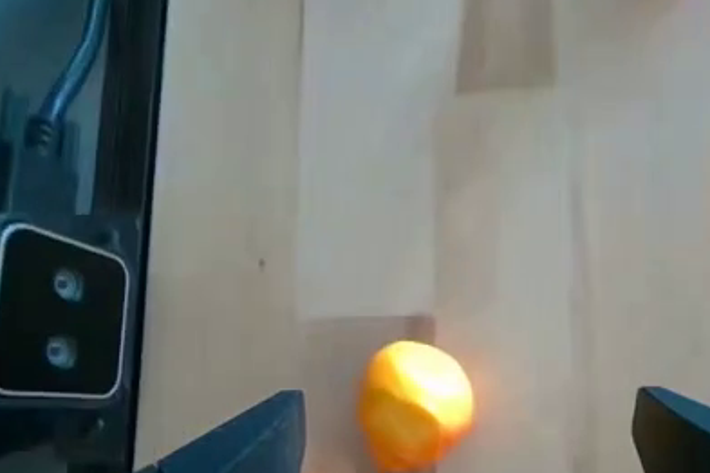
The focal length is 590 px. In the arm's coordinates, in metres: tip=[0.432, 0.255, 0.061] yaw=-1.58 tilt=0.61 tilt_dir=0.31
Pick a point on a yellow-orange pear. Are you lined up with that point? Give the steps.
Yellow-orange pear: pixel (414, 405)
Spot straight below the gripper: (505, 417)
Offset right in the image ≈ -0.020 m
Offset up in the image ≈ 0.002 m
Image right, in the arm's axes = (cos(yaw), sin(yaw)) = (cos(-1.58), sin(-1.58)) = (-0.009, -1.000)
Image up, in the arm's axes = (-sin(yaw), cos(yaw)) = (1.000, -0.009)
Move = offset right × image right + offset up × image up = -0.020 × (-0.009, -1.000) + 0.002 × (1.000, -0.009) = (0.002, 0.020) m
Target = tip + move = (0.432, 0.255) + (0.002, 0.020) = (0.434, 0.275) m
Length of the move = √(0.002² + 0.020²) = 0.02010 m
Lined up (within 0.02 m)? 0.02010 ≥ 0.02, so no
